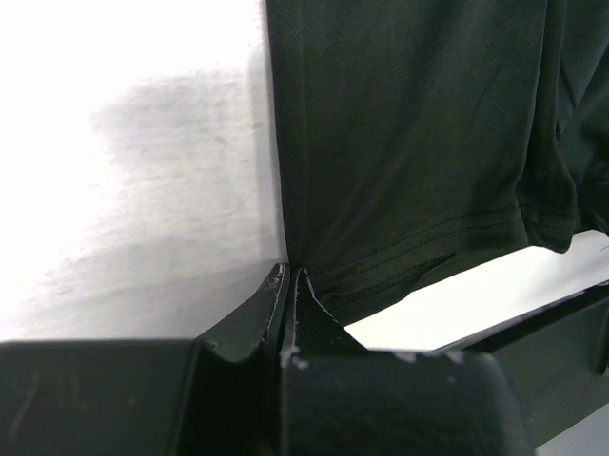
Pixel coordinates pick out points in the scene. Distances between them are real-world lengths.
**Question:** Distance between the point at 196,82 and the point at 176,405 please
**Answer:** Approx. 105 millimeters.

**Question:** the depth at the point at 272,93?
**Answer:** Approx. 126 millimeters.

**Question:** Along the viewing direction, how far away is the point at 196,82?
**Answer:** Approx. 115 millimeters.

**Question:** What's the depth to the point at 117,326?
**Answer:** Approx. 131 millimeters.

